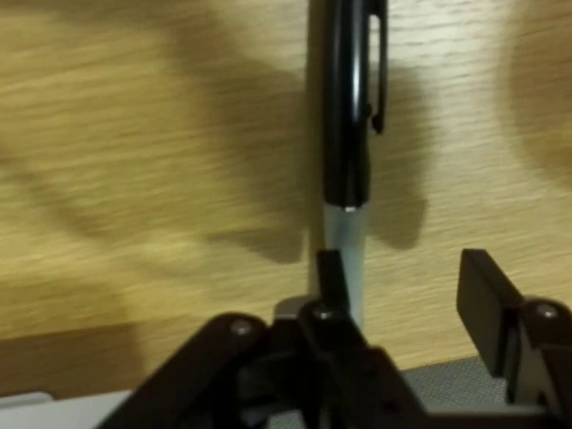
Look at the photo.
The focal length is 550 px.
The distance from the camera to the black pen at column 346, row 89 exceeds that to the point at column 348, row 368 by five centimetres.
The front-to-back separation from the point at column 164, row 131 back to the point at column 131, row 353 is four centimetres.
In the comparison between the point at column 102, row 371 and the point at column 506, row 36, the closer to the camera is the point at column 506, row 36.
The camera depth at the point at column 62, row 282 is eighteen centimetres.
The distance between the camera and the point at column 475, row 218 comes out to nineteen centimetres.
